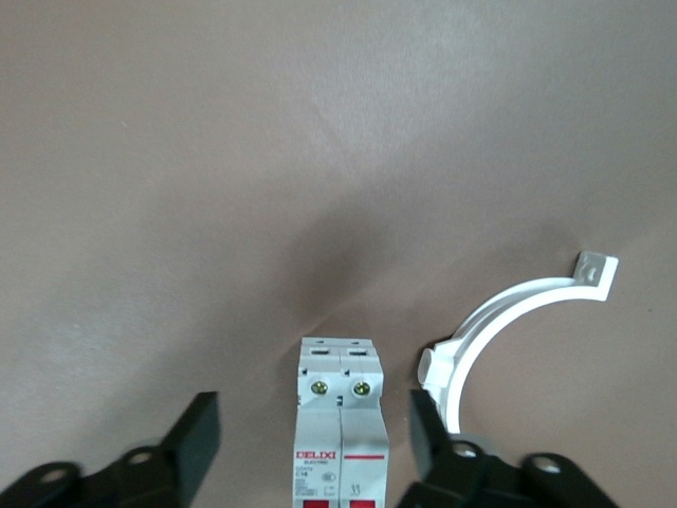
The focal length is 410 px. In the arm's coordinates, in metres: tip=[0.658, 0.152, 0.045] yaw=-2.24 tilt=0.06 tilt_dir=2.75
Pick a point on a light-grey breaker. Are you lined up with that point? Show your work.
Light-grey breaker: at (342, 428)
Going straight down, the gripper lands at: (314, 397)
Error right in the image ≈ 0.011 m
Error up in the image ≈ -0.006 m
Image right, in the arm's axes = (cos(yaw), sin(yaw)) = (cos(-2.24), sin(-2.24)) = (-0.620, -0.784)
Image up, in the arm's axes = (-sin(yaw), cos(yaw)) = (0.784, -0.620)
Move = error right · image right + error up · image up = 0.011 · (-0.620, -0.784) + (-0.006) · (0.784, -0.620) = (-0.012, -0.005) m
New position = tip + move = (0.658, 0.152) + (-0.012, -0.005) = (0.646, 0.147) m
Distance to move = √((-0.012)² + (-0.005)²) = 0.013 m
Lined up (within 0.02 m)? 0.013 < 0.02, so yes
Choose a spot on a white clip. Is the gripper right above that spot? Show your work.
White clip: at (508, 322)
Going straight down, the gripper lands at: (314, 397)
Error right in the image ≈ 0.095 m
Error up in the image ≈ 0.019 m
Image right, in the arm's axes = (cos(yaw), sin(yaw)) = (cos(-2.24), sin(-2.24)) = (-0.620, -0.784)
Image up, in the arm's axes = (-sin(yaw), cos(yaw)) = (0.784, -0.620)
Move = error right · image right + error up · image up = 0.095 · (-0.620, -0.784) + 0.019 · (0.784, -0.620) = (-0.044, -0.086) m
New position = tip + move = (0.658, 0.152) + (-0.044, -0.086) = (0.614, 0.066) m
Distance to move = √((-0.044)² + (-0.086)²) = 0.097 m
Lined up (within 0.02 m)? 0.097 ≥ 0.02, so no
